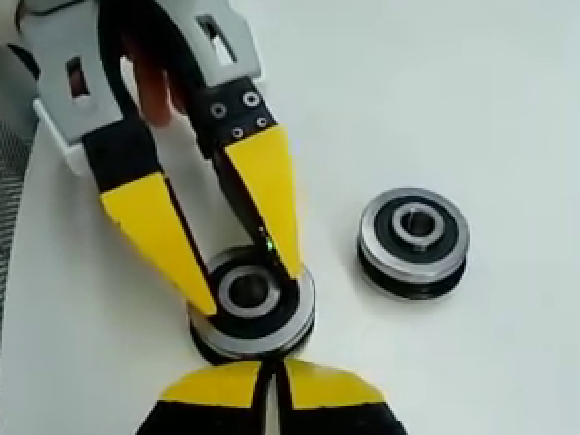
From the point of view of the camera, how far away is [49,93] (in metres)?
0.119

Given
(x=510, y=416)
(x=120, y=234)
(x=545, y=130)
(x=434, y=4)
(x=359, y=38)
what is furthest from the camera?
(x=434, y=4)

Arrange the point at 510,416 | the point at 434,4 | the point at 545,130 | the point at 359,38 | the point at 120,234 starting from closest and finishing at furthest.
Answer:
the point at 510,416 → the point at 120,234 → the point at 545,130 → the point at 359,38 → the point at 434,4

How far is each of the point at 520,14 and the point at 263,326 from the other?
1.278 ft

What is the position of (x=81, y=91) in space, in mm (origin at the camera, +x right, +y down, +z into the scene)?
(-71, -42, 124)

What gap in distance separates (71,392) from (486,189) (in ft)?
0.636

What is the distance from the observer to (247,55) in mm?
135

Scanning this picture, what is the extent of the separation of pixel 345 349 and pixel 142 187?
0.085 metres

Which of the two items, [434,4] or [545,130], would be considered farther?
[434,4]

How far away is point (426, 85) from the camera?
0.797ft

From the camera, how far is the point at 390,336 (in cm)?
13.8

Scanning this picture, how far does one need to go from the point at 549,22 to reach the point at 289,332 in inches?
15.70

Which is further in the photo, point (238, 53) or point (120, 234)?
point (120, 234)

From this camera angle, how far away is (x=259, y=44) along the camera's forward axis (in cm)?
28.8

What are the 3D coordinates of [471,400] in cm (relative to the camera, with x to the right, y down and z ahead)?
(6.0, 6.2, 11.9)

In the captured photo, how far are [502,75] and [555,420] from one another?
0.227 meters

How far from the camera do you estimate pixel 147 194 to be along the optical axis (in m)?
0.118

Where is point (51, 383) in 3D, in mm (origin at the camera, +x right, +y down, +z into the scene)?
(-84, 63, 125)

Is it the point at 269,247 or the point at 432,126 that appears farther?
the point at 432,126

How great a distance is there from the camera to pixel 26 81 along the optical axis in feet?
0.804

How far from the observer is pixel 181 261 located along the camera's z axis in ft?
0.390

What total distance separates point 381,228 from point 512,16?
12.72 inches

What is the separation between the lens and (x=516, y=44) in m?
0.285
